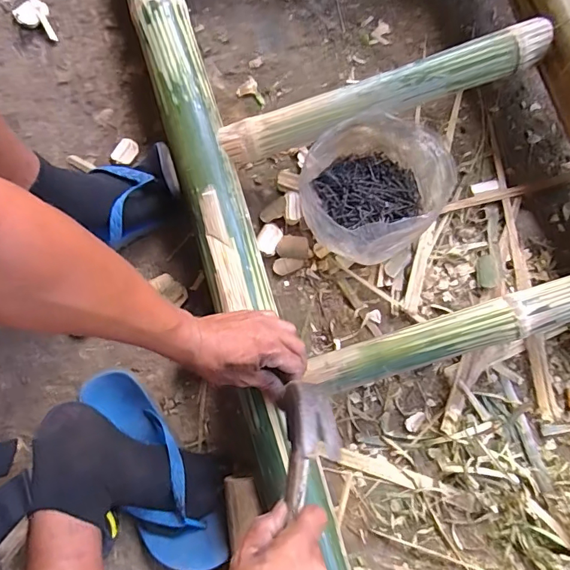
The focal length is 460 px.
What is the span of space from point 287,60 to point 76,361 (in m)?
0.509

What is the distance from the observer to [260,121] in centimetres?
56.7

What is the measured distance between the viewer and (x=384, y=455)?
57.8cm

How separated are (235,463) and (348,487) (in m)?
0.142

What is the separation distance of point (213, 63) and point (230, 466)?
1.800ft

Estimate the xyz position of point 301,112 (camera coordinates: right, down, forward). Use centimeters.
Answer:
(2.0, -21.1, 56.4)

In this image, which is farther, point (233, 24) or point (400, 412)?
point (233, 24)

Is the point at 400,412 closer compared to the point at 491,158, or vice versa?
the point at 400,412

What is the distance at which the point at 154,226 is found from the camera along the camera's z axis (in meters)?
0.629

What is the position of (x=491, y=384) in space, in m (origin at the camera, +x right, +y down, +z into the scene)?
(0.261, 0.126, 0.582)

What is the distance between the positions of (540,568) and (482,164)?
0.509 metres

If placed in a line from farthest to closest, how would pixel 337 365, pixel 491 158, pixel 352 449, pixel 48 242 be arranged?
pixel 491 158 → pixel 352 449 → pixel 337 365 → pixel 48 242

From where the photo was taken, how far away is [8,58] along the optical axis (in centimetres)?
67.0

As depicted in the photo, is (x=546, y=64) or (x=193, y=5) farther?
(x=193, y=5)

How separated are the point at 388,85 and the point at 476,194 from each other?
0.646 feet

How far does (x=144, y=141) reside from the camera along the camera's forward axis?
659 mm

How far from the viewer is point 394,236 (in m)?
0.553

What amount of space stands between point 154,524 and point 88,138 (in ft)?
1.715

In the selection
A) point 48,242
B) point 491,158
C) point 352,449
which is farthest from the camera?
point 491,158

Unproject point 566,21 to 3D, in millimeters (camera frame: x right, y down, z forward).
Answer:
(330, -309, 542)

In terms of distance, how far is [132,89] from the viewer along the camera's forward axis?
26.12 inches

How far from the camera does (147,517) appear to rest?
1.794 feet

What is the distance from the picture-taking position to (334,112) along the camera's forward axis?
1.837 feet
